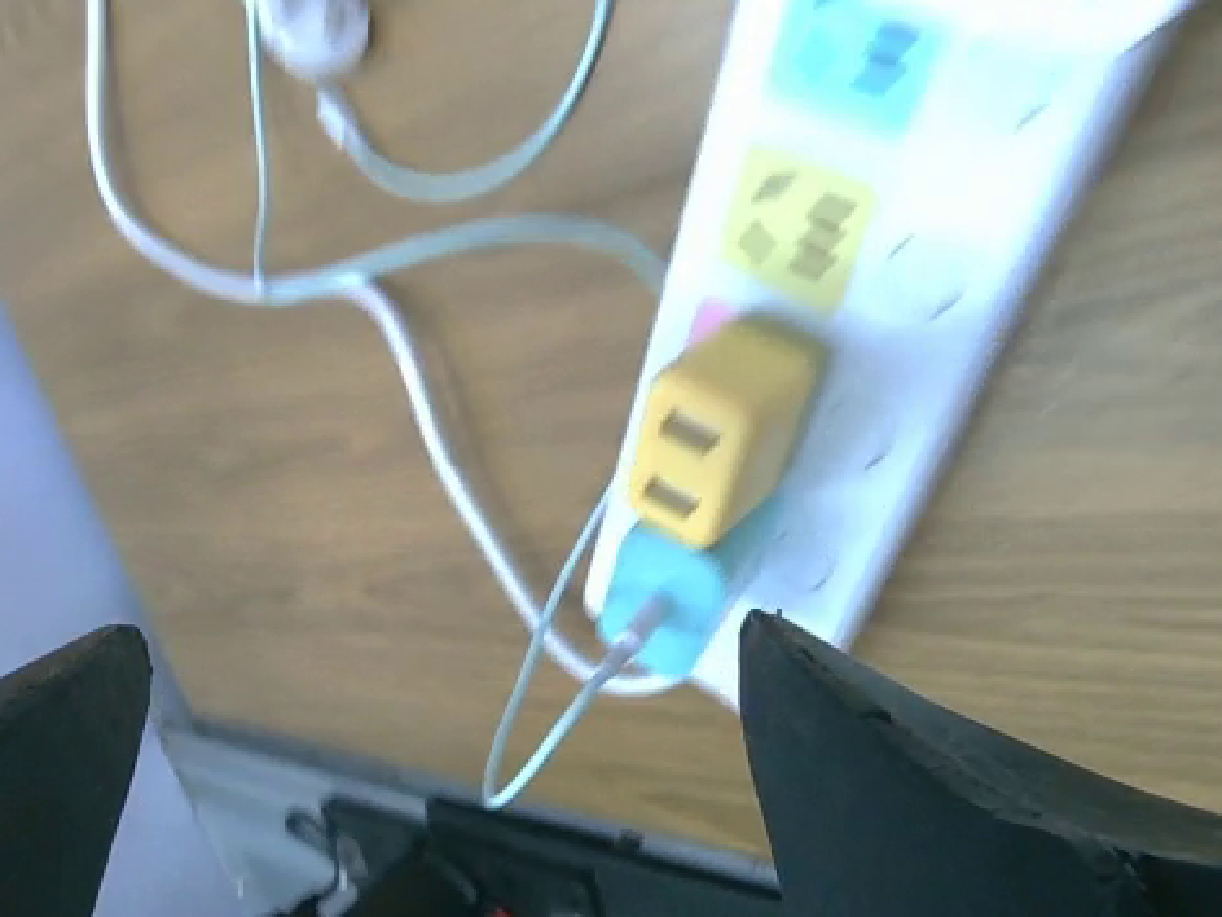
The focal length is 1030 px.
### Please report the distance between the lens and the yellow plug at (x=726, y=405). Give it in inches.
approximately 8.1 inches

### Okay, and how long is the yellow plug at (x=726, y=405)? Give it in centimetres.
approximately 5.4 centimetres

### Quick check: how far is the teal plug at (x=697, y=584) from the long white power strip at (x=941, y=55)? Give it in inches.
approximately 4.6 inches

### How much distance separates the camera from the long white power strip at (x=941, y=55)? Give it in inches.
approximately 7.6 inches

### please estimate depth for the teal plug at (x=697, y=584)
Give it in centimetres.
approximately 23.1 centimetres

